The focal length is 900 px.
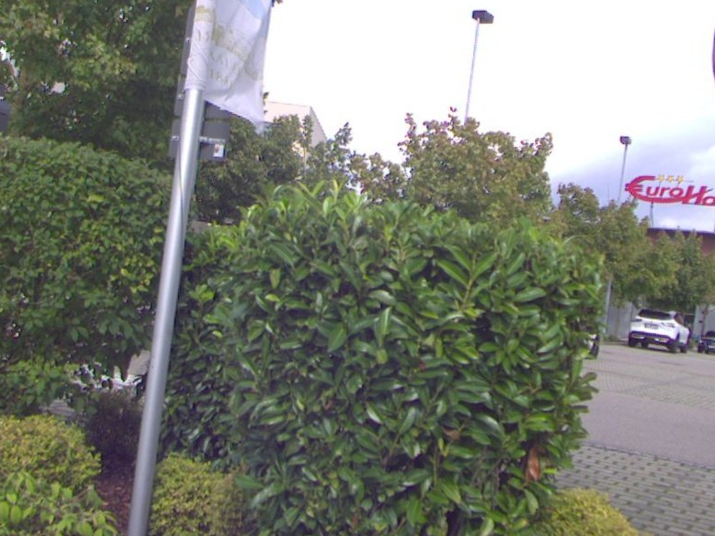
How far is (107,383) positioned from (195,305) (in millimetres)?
617

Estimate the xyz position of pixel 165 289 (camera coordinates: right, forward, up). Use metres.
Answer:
(-0.97, 4.50, -0.10)

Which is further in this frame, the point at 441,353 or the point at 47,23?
the point at 47,23

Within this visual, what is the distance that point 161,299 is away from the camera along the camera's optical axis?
4.66 metres

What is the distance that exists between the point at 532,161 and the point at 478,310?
915 inches

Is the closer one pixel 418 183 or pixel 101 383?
pixel 101 383

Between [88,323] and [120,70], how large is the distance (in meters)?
5.78

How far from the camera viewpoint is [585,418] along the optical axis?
2679 mm

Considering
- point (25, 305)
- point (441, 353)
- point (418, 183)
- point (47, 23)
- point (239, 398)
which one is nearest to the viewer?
point (441, 353)

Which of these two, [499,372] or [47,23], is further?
[47,23]

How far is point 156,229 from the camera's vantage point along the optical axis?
4506mm

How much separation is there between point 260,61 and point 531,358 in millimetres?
3065

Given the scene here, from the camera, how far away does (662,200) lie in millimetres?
72869

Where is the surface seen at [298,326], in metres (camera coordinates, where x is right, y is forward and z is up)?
(-0.18, 2.60, -0.16)

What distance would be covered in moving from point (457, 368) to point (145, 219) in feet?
7.80

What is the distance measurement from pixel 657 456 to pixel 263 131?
20.4ft

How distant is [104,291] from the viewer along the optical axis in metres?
4.63

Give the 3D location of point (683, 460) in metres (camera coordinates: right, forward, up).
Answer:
(3.26, 9.21, -1.86)

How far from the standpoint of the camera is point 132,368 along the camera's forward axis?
194 inches

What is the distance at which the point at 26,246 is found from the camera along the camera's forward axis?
4495 mm

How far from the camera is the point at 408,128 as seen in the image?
2208 cm

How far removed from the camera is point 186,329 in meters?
4.77

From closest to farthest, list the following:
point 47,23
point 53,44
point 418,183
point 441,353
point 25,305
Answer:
point 441,353
point 25,305
point 47,23
point 53,44
point 418,183
